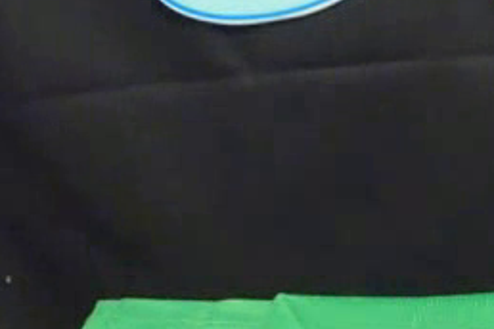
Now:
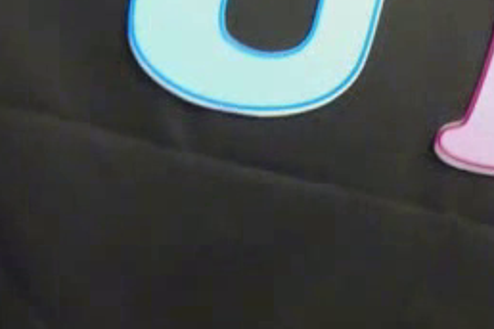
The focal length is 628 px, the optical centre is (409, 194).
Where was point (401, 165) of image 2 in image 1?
[469, 18]
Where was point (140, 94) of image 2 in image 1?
[183, 37]
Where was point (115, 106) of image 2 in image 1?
[164, 57]
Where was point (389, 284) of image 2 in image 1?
out of view
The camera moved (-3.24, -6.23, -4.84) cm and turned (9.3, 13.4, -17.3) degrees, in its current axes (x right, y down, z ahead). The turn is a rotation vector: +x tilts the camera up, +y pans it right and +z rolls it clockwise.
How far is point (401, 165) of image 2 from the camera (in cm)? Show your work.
In image 1: (469, 18)
Lens distortion: too large to triangulate
Depth ≈ 74.6 cm
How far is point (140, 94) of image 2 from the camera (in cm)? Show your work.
In image 1: (183, 37)
Lens distortion: too large to triangulate
Depth ≈ 66.6 cm
